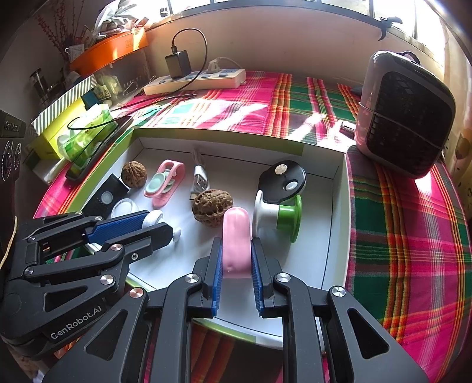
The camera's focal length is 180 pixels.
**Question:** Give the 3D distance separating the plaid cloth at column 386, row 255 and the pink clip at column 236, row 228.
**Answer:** It comes to 131 mm.

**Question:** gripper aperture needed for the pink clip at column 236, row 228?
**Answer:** Maybe 17 mm.

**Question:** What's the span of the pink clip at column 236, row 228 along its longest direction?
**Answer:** Maybe 47 mm.

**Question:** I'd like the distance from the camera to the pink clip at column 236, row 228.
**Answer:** The depth is 115 mm.

